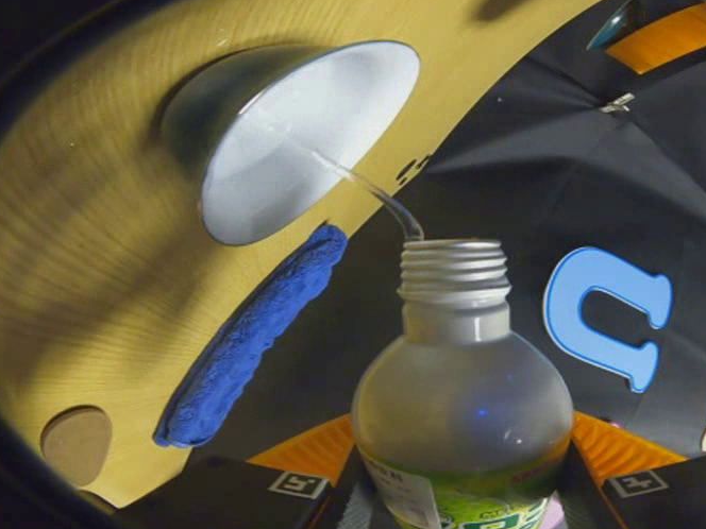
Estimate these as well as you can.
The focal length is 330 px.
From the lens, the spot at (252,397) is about 441 mm away.
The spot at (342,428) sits 114 mm from the camera.
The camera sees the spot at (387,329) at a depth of 472 mm.
